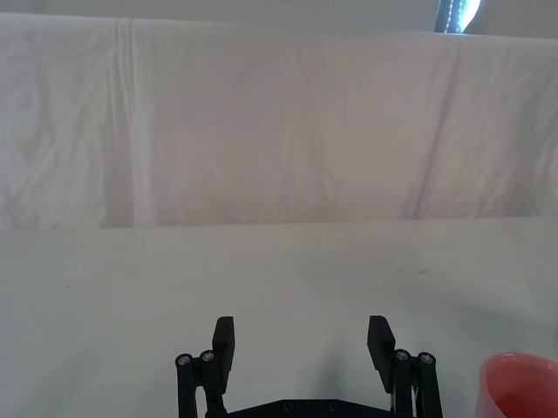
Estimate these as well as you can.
Comparing pixel (x=116, y=339) and pixel (x=98, y=243), the more distant object is pixel (x=98, y=243).
Comparing pixel (x=89, y=149) and pixel (x=463, y=163), the more distant object is pixel (x=463, y=163).
Comparing pixel (x=371, y=307) and pixel (x=161, y=20), the more distant object is pixel (x=161, y=20).
